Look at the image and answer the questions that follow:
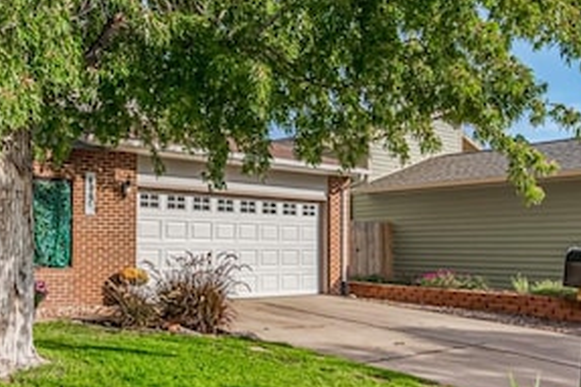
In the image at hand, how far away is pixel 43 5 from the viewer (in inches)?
160

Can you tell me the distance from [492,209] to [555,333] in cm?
540

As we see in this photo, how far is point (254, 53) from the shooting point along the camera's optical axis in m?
5.50

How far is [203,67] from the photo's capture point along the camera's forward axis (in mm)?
5371

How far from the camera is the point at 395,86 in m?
5.86

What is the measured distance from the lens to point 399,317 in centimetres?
1148

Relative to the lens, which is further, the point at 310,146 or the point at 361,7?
the point at 310,146

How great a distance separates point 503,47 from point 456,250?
10.6 metres

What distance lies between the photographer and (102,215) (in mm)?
10177

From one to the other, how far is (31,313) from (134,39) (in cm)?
266

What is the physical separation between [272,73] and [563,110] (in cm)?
307

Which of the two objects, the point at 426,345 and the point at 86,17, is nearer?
the point at 86,17

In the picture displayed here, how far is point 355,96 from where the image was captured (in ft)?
20.1

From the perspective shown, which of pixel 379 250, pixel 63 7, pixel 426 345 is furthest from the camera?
pixel 379 250

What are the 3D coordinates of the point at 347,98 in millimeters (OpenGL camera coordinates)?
(508, 904, -6165)

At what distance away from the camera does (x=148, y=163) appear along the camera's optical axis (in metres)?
10.9

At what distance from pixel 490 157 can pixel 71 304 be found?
1105cm

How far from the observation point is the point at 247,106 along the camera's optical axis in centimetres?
549

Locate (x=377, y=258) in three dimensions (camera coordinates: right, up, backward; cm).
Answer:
(222, -175, -1693)

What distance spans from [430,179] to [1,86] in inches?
543

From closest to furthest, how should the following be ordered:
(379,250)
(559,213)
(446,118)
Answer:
1. (446,118)
2. (559,213)
3. (379,250)

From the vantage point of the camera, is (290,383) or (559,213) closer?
(290,383)

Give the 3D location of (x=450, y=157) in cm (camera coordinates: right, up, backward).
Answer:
(416, 94, -1758)
